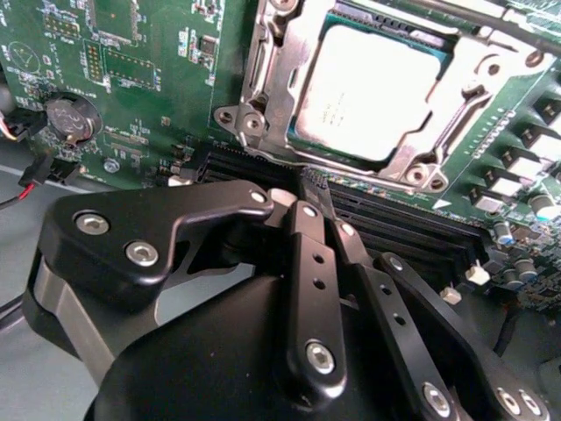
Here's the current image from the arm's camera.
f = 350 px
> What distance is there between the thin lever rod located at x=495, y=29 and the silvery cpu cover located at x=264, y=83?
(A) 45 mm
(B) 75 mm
(B) 75 mm
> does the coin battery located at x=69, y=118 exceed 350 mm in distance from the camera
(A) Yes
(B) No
(B) No
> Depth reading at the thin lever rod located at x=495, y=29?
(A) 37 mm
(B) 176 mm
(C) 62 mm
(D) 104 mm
(D) 104 mm
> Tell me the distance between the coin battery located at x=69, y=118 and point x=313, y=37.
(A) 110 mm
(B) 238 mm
(A) 110 mm
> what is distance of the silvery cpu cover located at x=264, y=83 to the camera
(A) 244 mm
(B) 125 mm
(B) 125 mm
